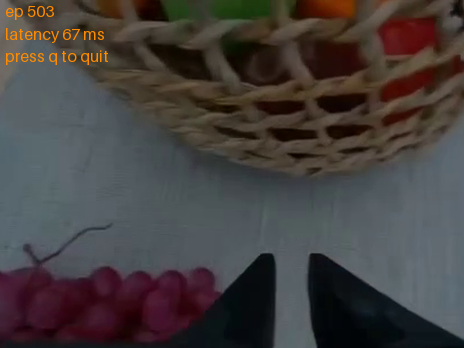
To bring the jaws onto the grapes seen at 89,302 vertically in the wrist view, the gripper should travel 5.1 cm down.
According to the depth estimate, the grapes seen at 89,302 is 18.3 cm from the camera.
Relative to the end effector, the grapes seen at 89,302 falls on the left.
